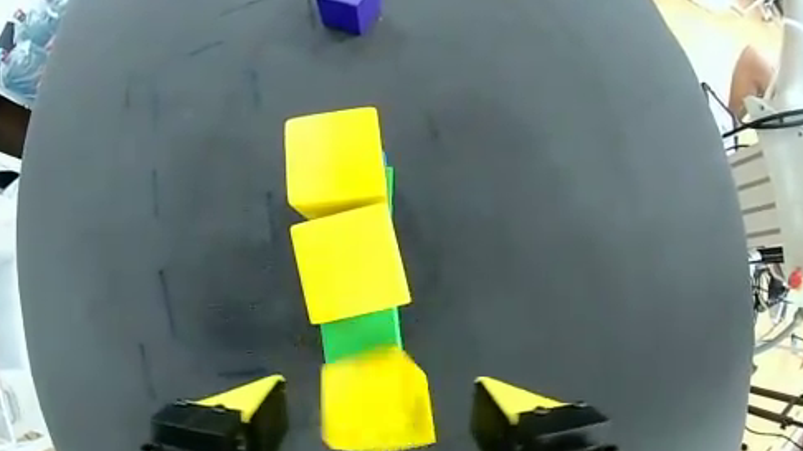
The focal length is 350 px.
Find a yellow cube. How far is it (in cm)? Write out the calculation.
Location: (334, 154)
Edges: (287, 170), (382, 157)
Apparent size = √((382 − 287)² + (170 − 157)²) = 96 px
Actual size ≈ 3.0 cm
Depth = focal length × actual size / apparent size = 350 × 3.0 / 96 = 10.9 cm
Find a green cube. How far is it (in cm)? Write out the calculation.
Location: (370, 331)
Edges: (323, 344), (398, 326)
Apparent size = √((398 − 323)² + (344 − 326)²) = 77 px
Actual size ≈ 2.9 cm
Depth = focal length × actual size / apparent size = 350 × 2.9 / 77 = 13.2 cm
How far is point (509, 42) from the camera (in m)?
0.197
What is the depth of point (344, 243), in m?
0.100
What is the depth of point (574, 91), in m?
0.191
